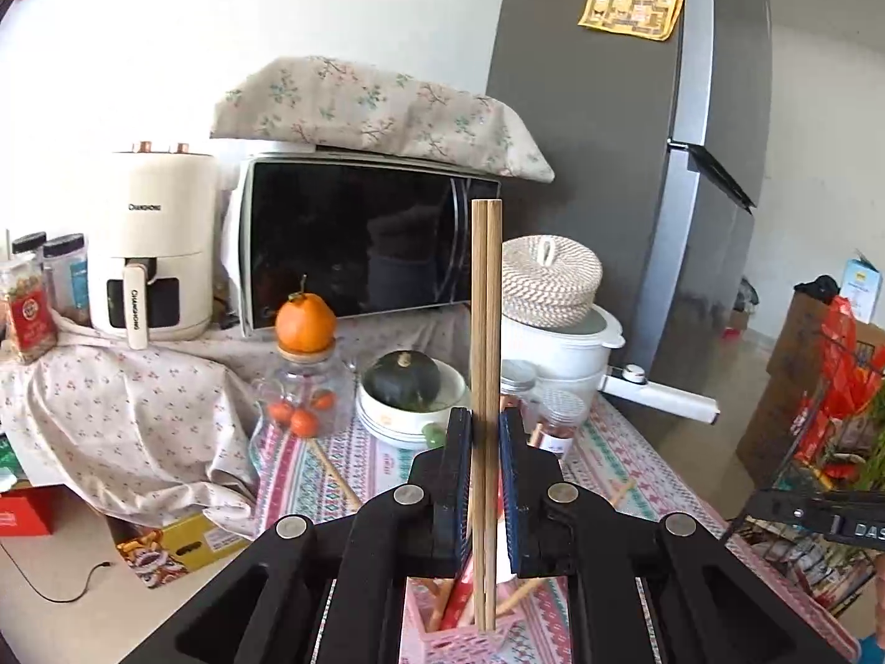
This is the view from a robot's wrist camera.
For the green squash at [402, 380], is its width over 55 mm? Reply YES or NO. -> YES
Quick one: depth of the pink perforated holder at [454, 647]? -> 21.4 cm or so.
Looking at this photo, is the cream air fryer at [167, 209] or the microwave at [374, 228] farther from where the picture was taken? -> The microwave is deeper.
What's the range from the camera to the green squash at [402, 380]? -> Close to 50.6 cm.
